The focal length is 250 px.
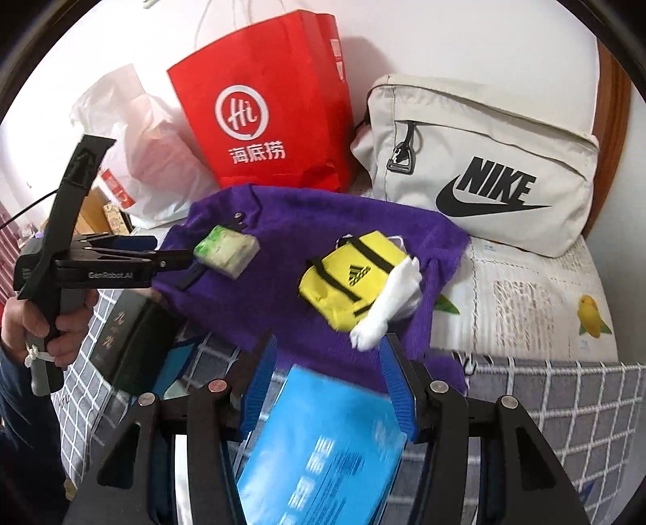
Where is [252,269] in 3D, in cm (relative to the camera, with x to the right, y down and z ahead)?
(-9.1, -0.6, 28.9)

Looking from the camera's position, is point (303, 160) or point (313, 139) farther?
point (303, 160)

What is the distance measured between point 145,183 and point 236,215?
0.586 feet

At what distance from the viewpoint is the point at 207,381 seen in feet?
0.70

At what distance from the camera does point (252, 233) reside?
0.33 metres

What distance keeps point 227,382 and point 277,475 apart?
0.09 metres

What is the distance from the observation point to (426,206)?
264 millimetres

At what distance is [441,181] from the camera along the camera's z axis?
239mm

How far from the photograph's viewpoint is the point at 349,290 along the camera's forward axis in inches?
8.80

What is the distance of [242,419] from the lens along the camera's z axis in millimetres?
66

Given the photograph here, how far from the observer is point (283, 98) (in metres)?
0.24

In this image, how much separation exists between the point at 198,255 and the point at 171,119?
1.159ft

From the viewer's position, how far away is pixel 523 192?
0.20 metres

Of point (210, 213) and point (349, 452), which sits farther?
point (210, 213)

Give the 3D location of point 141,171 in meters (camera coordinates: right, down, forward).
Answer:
(-0.302, -0.167, 0.291)

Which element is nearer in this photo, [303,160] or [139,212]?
[303,160]

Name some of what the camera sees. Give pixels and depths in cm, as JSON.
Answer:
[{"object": "yellow pouch", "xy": [349, 279], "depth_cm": 23.4}, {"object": "grey bag", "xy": [485, 170], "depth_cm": 21.0}, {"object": "red bag", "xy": [267, 117], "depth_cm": 26.4}, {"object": "bed", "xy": [525, 299], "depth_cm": 20.7}]

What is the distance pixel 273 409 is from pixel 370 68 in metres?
0.44
